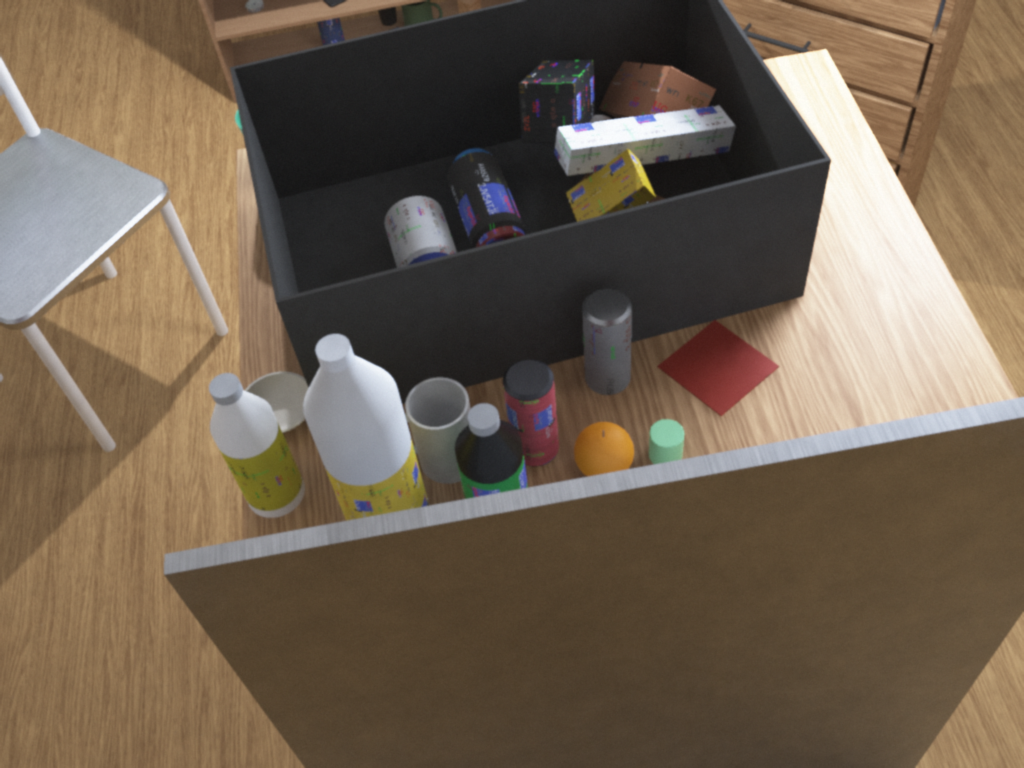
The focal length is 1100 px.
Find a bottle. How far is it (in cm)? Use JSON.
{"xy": [362, 434], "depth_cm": 97.8}
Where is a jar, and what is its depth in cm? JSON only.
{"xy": [484, 199], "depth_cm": 133.6}
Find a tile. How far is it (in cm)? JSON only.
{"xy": [718, 367], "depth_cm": 128.1}
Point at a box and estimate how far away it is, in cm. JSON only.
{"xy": [653, 91], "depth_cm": 134.4}
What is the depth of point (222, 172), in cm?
296.5
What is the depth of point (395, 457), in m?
1.03
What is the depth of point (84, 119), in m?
3.15
